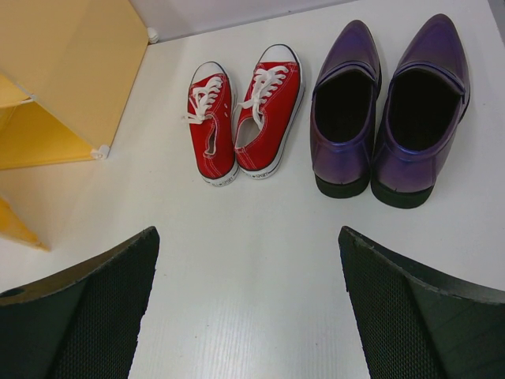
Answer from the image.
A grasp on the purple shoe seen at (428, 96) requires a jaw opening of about 79 millimetres.
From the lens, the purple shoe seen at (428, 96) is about 354 millimetres away.
